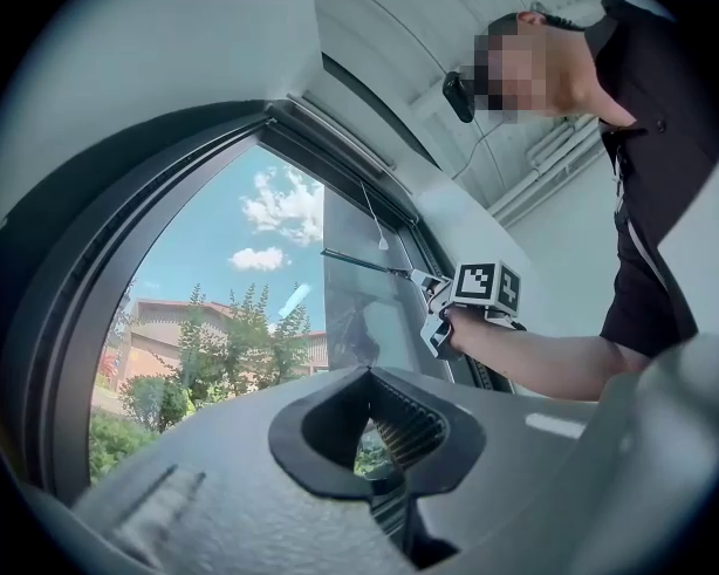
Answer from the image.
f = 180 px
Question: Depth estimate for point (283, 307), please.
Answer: 34.7 centimeters

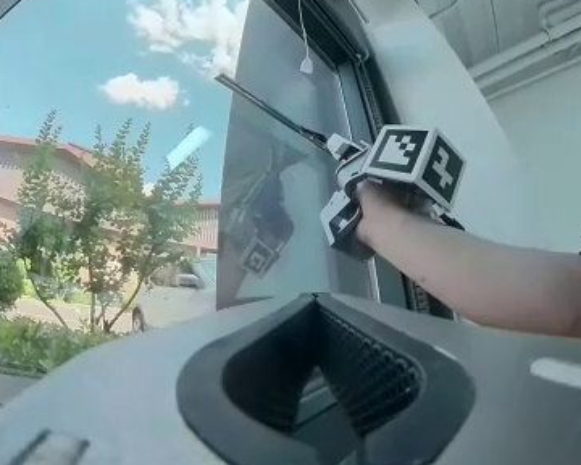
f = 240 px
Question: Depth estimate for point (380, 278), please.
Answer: 49.2 centimeters

